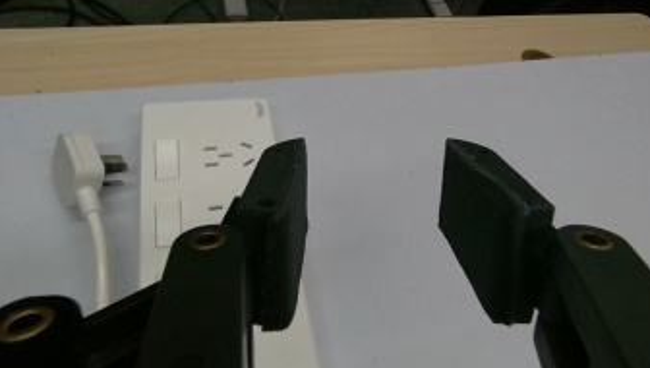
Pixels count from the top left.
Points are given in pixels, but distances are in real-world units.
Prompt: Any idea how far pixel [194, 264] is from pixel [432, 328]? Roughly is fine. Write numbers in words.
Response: two hundred twenty-one millimetres

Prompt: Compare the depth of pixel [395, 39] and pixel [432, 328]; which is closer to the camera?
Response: pixel [432, 328]

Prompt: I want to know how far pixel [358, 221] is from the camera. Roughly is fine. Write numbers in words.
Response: two hundred ninety millimetres

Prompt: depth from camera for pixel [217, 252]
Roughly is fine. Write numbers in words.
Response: seventy-two millimetres

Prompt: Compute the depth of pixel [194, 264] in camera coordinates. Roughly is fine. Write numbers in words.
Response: seventy millimetres

